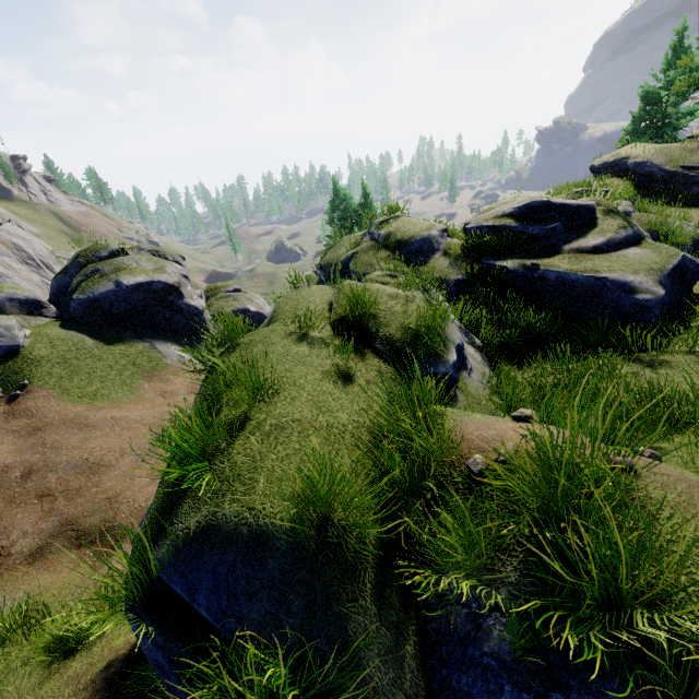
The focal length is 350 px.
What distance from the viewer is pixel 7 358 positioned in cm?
1275

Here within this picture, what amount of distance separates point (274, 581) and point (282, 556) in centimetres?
19

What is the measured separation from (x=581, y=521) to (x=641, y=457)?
4.25 ft

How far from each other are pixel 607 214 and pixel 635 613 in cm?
1101

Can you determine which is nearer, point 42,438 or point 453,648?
point 453,648

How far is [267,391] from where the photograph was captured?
459 cm

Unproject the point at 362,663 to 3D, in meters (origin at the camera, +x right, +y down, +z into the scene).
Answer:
(0.10, 2.54, 2.82)

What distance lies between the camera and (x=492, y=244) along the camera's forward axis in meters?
10.9

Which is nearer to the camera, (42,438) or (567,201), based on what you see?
(567,201)

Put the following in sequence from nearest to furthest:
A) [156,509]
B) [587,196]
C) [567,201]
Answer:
[156,509], [567,201], [587,196]

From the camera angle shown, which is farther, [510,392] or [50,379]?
[50,379]

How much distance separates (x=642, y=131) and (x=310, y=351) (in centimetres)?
3843

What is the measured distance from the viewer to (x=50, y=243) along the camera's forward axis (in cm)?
6162

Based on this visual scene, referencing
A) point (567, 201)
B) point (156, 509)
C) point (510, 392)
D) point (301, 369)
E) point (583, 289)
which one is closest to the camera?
point (156, 509)

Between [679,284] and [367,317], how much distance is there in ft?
26.3

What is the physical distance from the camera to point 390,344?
20.2ft

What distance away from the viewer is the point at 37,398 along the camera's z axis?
12.3 meters

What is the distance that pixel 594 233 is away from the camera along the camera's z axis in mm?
9336

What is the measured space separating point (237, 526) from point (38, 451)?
11.2 metres

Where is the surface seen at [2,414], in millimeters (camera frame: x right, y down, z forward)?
(-11565, 2167, 11656)

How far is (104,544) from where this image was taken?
308 inches

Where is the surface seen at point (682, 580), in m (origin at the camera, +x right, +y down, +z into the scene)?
(2.12, 1.48, 2.23)

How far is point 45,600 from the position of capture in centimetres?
668
